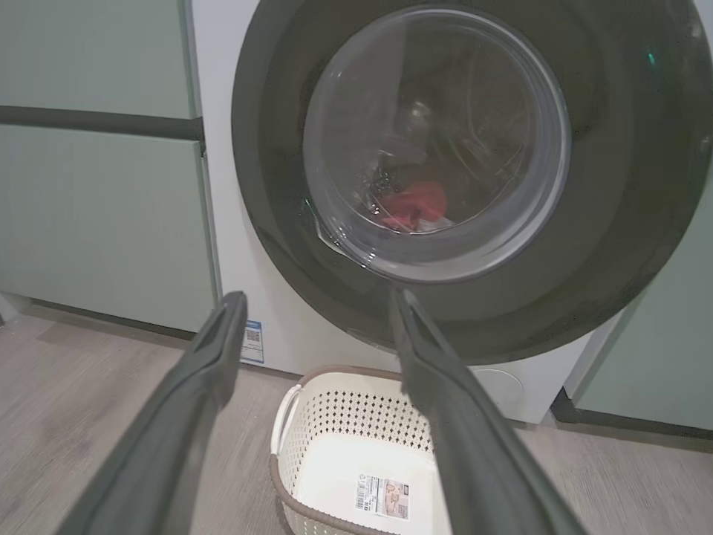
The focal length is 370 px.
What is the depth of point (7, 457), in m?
0.61
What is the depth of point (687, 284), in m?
0.48
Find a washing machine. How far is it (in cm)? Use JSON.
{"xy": [460, 143], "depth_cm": 47.4}
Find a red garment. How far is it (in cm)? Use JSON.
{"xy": [414, 205], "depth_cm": 53.5}
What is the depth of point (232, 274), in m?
0.65
